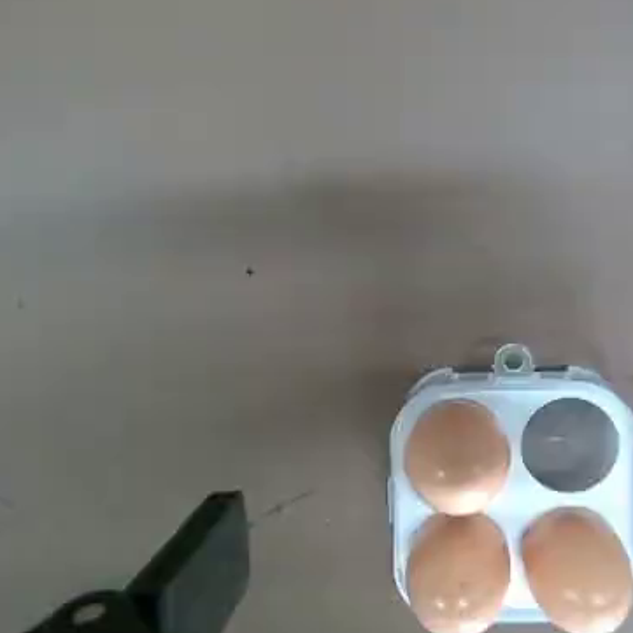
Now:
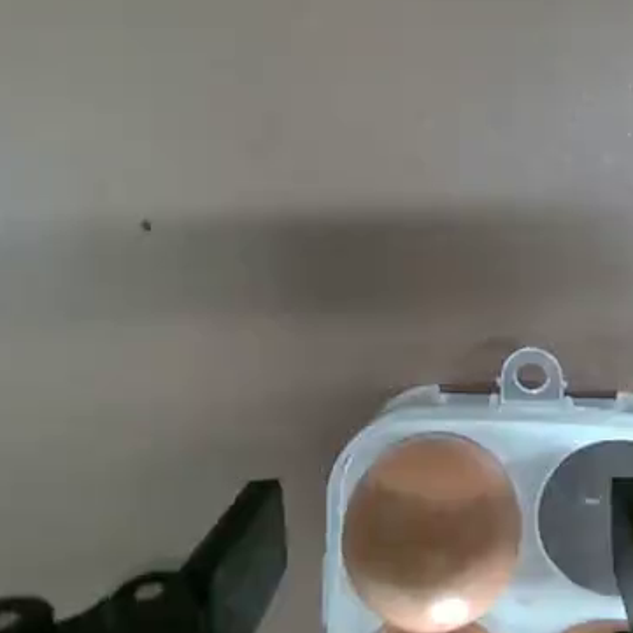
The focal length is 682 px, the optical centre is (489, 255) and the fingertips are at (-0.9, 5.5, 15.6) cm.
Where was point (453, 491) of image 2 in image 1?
[467, 435]
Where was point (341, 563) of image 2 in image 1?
[404, 478]
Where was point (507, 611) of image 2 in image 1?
[503, 504]
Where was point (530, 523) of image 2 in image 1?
[515, 452]
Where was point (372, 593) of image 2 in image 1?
[425, 494]
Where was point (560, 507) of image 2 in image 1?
[533, 441]
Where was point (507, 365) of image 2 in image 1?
[498, 355]
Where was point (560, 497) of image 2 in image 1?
[533, 435]
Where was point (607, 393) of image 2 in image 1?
[561, 367]
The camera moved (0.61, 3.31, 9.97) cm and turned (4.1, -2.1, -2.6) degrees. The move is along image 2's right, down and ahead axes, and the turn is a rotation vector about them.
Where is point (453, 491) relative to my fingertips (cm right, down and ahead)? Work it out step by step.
Same point in image 1: (467, 435)
Lens distortion: small
With the camera's turn undone = (467, 435) rotated by (-4.1, 2.1, 2.6) degrees = (482, 487)
Parallax in x = 482 - 453 = 29 px
Pixels from centre = 482 - 489 = -7 px
Depth = (focal length * move right - pixels from centre * move ahead) / parallax = (682 * 0.61 - (-7) * 9.97) / 29 = (416.02 - (-69.79)) / 29 = 485.81 / 29 = 16.8 cm
Right of the camera = (x - centre x) * depth / focal length = (453 - 489) * 16.8 / 682 = -0.9 cm
Down from the camera = (y - centre y) * depth / focal length = (491 - 255) * 16.8 / 682 = 5.8 cm
Offset = (right, down, depth) - fingertips = (-0.9, 5.8, 16.8) - (-0.9, 5.5, 15.6) = (0.0, 0.3, 1.2) cm
Would closing now pinch that exact spot? maybe
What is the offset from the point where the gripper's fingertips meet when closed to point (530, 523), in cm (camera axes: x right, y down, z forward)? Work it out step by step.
Same point in image 1: (515, 452)
Lens distortion: small
With the camera's turn undone = (515, 452) rotated by (-4.1, 2.1, 2.6) degrees = (531, 508)
Parallax in y = 508 - 523 = -15 px
Pixels from centre = 508 - 255 = 253 px
Depth = (focal length * move down - pixels from centre * move ahead) / parallax = (682 * 3.31 - 253 * 9.97) / (-15) = (2257.42 - 2522.41) / (-15) = -264.99 / (-15) = 17.7 cm
Right of the camera = (x - centre x) * depth / focal length = (530 - 489) * 17.7 / 682 = 1.1 cm
Down from the camera = (y - centre y) * depth / focal length = (523 - 255) * 17.7 / 682 = 7.0 cm
Offset = (right, down, depth) - fingertips = (1.1, 7.0, 17.7) - (-0.9, 5.5, 15.6) = (2.0, 1.5, 2.1) cm
Would closing now pinch that exact spot? no
